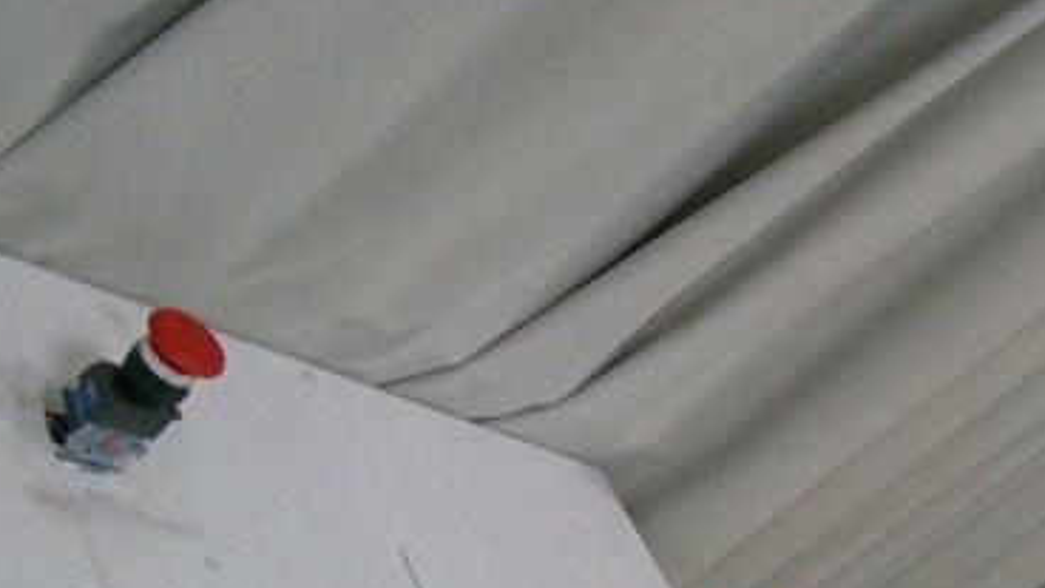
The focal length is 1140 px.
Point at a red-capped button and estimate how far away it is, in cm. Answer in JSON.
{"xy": [185, 342], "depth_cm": 49.2}
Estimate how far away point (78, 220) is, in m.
0.54
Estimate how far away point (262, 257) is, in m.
0.62
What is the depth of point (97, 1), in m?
0.45
